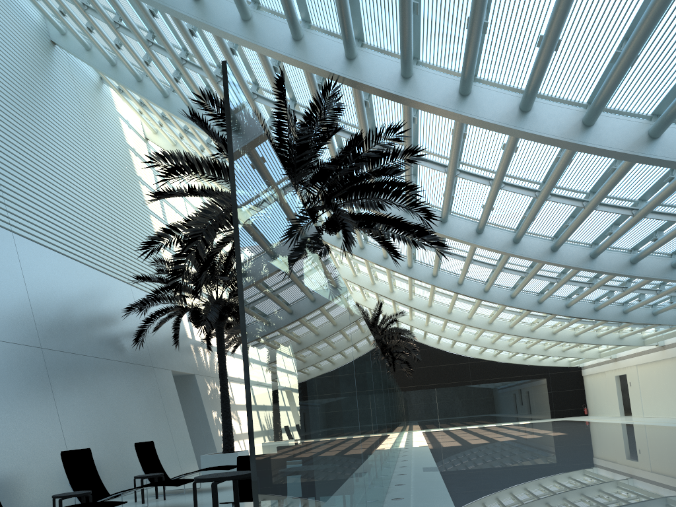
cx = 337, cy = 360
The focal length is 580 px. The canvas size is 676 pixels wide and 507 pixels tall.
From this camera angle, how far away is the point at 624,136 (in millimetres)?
8552

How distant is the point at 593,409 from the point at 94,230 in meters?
31.6

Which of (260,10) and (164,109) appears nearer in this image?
(260,10)

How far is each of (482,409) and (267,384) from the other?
36.5 m

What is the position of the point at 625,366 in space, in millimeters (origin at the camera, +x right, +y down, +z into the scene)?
(15095, 286, 30219)

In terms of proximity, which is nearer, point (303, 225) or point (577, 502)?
point (303, 225)

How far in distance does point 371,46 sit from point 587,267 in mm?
8113

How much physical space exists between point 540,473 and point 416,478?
2.31 meters

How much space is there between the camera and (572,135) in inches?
341

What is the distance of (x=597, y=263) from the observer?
47.1 ft

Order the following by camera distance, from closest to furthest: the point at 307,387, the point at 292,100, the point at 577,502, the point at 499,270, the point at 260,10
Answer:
the point at 307,387 < the point at 577,502 < the point at 260,10 < the point at 292,100 < the point at 499,270

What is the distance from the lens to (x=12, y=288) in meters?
11.2

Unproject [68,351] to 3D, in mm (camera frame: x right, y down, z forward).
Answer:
(-5828, -197, 12470)

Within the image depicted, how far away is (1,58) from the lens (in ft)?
45.0

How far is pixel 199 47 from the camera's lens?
12.4 metres

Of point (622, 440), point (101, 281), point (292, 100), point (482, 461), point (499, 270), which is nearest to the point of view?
point (292, 100)

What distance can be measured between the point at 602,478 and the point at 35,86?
16.2 meters

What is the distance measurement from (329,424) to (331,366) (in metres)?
0.52

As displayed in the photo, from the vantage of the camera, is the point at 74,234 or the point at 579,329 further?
the point at 579,329

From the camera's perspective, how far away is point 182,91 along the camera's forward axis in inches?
595

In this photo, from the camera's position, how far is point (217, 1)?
31.5ft

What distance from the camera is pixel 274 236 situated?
2674mm

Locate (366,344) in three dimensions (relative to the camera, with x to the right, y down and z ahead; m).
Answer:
(0.41, -0.23, 8.17)
